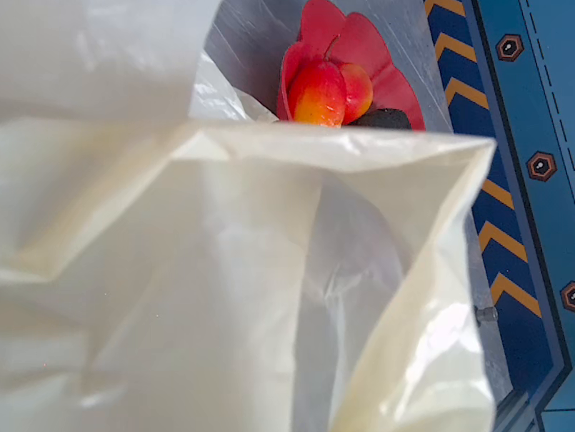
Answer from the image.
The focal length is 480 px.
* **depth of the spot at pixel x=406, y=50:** 670 mm.
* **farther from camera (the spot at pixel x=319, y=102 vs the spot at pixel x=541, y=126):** The spot at pixel x=541, y=126.
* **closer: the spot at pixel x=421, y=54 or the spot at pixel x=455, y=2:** The spot at pixel x=421, y=54.
